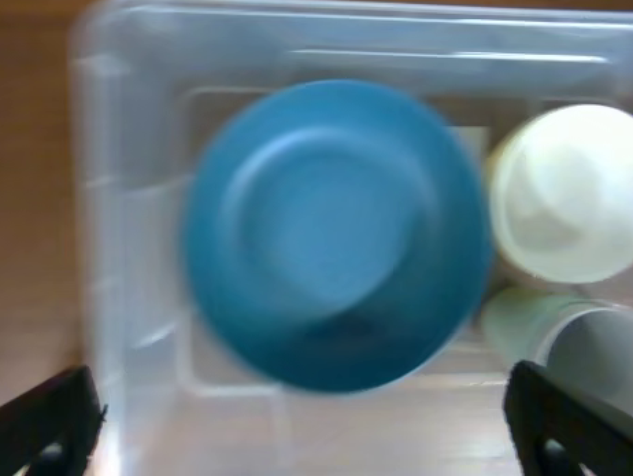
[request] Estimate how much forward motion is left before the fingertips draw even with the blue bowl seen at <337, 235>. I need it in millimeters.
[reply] 227 mm
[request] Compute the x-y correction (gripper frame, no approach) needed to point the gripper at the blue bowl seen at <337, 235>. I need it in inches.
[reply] right: 0.9 in, down: 3.1 in
